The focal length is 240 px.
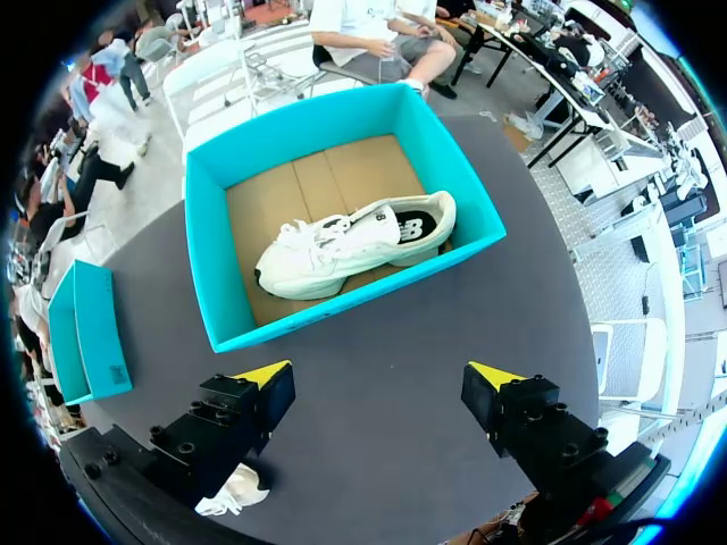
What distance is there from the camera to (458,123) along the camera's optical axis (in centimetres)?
47.4

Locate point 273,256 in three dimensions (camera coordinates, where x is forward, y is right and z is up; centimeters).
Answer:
(30.1, -14.5, 3.2)

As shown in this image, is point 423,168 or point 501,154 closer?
point 423,168

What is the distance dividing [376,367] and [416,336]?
0.262 ft

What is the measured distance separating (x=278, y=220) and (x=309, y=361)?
0.24 metres

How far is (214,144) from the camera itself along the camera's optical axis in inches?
10.00

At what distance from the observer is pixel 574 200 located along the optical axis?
1.49 metres

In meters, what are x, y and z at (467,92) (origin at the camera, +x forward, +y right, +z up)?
(1.571, 0.793, 1.698)

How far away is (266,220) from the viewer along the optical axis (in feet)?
1.21

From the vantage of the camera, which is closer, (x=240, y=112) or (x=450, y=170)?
(x=450, y=170)

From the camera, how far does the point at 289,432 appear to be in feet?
1.05

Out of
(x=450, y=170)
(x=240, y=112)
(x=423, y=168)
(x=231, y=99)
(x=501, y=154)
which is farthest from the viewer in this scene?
(x=231, y=99)

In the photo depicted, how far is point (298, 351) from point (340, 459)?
0.21 meters

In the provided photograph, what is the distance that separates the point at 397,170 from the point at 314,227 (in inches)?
8.60

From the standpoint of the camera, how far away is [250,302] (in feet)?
1.14

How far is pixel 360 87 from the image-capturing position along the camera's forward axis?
0.939 ft

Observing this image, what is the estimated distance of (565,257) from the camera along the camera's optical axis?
17.45 inches

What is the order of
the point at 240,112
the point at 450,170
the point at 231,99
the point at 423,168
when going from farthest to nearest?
the point at 231,99 > the point at 240,112 > the point at 423,168 > the point at 450,170

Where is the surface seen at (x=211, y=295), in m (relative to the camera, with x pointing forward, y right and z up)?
(0.233, -0.200, -0.019)

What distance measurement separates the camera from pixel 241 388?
0.217 feet

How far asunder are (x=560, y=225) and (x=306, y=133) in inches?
72.44

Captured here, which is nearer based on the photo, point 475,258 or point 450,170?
point 450,170

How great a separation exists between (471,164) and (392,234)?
0.33m
